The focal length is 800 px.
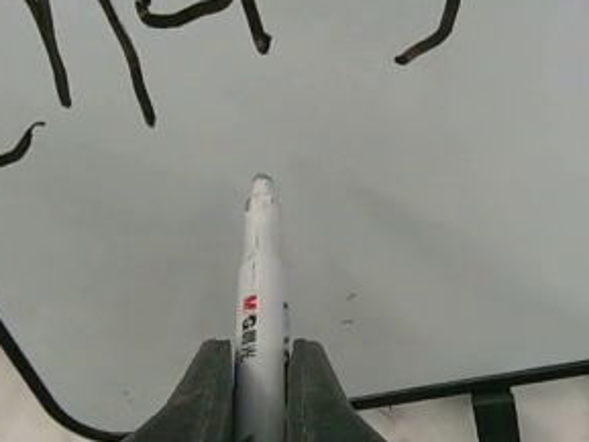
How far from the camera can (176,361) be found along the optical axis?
0.264 m

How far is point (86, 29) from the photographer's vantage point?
20.6cm

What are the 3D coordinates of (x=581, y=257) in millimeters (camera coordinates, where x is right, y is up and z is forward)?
(83, -11, 229)

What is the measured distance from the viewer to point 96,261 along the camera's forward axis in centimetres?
24.5

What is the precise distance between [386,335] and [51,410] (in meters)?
0.123

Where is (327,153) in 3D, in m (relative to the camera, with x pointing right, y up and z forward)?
(0.009, 0.018, 0.218)

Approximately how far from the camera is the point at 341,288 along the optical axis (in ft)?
0.794

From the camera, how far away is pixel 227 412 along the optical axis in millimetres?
111

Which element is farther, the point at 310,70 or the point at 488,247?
the point at 488,247

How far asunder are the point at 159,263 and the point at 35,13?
0.080 m

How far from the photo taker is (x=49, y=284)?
0.252m

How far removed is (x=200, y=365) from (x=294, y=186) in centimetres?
10.1

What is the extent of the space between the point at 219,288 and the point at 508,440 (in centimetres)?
10.4

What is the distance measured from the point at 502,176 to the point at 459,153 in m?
0.014

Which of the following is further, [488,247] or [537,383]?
[537,383]

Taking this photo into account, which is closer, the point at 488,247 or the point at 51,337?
the point at 488,247

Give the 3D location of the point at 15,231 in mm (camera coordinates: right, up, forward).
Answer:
(-84, -3, 242)

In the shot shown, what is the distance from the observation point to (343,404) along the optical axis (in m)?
0.111

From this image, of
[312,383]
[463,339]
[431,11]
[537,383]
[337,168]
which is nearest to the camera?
[312,383]

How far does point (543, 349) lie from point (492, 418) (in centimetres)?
2.7

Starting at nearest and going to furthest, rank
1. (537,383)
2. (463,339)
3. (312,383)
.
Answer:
(312,383)
(463,339)
(537,383)

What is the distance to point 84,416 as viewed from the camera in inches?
11.10

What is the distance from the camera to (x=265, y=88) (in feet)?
0.689
